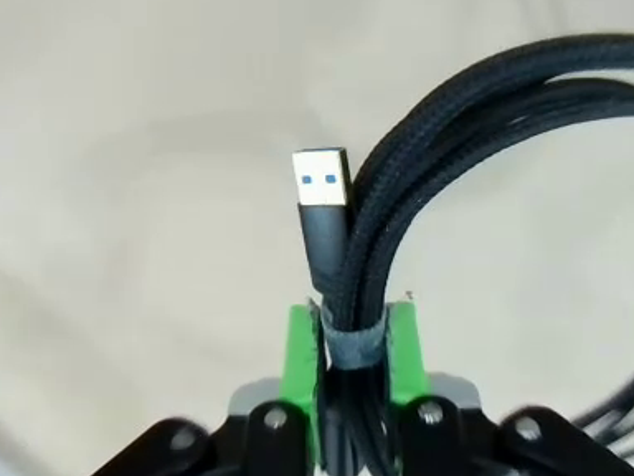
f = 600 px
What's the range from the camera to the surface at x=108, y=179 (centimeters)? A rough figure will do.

31 cm

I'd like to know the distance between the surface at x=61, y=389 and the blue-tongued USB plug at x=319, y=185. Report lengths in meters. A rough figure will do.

0.31 m

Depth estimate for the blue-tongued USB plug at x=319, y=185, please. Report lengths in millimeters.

128 mm

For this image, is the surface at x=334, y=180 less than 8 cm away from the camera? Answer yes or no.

no

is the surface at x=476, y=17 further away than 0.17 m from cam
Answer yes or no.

yes

